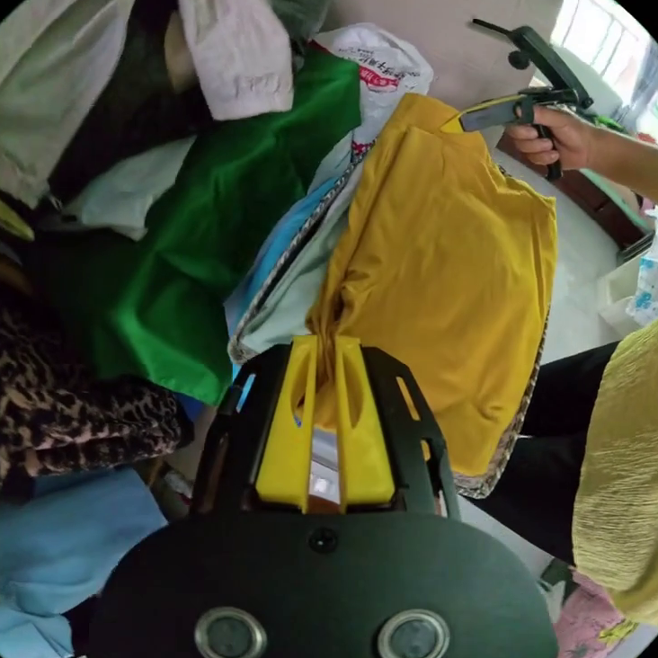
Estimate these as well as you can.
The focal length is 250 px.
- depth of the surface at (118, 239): 0.274 m.
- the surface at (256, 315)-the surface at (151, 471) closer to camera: The surface at (256, 315).
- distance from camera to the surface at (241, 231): 0.409 m.
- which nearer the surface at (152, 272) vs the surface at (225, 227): The surface at (152, 272).
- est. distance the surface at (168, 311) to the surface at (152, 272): 0.063 m.
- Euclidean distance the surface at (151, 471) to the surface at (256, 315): 1.187 m.
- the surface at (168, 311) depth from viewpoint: 0.332 m.
